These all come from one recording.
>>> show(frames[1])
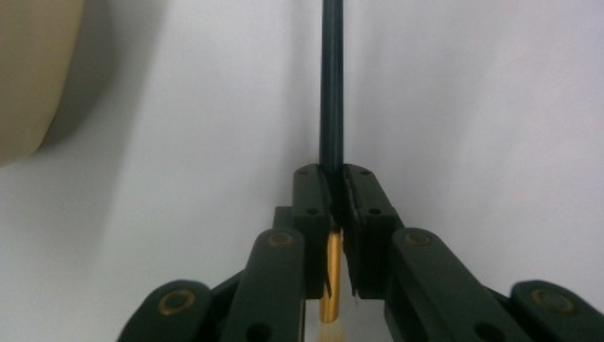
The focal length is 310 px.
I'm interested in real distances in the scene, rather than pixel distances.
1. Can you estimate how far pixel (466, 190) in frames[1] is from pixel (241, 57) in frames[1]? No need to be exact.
4 inches
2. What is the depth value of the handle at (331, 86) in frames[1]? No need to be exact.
3 inches
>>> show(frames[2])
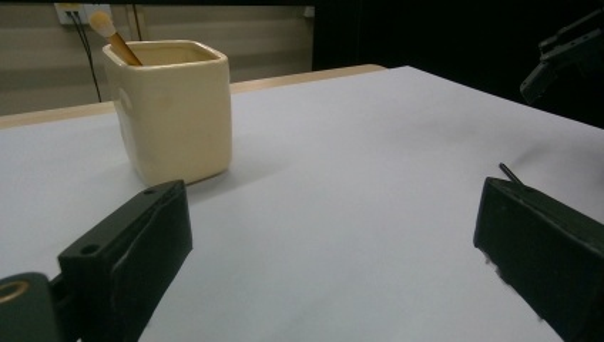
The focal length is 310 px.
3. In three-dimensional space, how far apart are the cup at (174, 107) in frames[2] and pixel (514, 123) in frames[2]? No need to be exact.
20 inches
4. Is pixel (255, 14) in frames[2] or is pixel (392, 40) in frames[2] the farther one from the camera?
pixel (255, 14) in frames[2]
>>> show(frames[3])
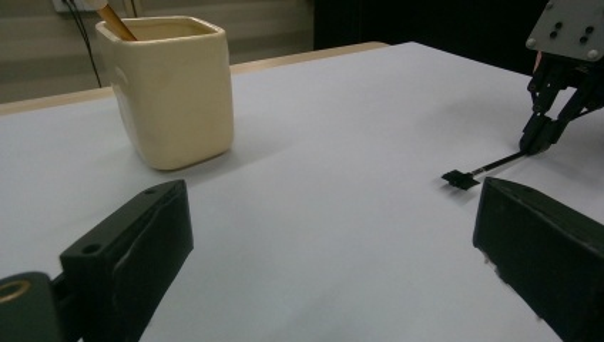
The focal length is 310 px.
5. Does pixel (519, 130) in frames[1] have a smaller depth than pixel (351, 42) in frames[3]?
yes
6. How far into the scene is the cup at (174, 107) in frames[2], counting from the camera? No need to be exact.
9 inches
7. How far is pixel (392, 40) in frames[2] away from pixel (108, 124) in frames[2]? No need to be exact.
52 inches
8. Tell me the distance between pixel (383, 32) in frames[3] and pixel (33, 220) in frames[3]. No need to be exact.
59 inches
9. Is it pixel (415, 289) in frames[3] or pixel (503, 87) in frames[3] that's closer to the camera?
pixel (415, 289) in frames[3]
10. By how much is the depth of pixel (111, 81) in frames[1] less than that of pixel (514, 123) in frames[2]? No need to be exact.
15 inches
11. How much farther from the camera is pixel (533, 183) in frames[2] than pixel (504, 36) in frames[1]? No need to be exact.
9 inches
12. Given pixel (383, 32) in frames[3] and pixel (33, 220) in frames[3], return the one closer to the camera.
pixel (33, 220) in frames[3]
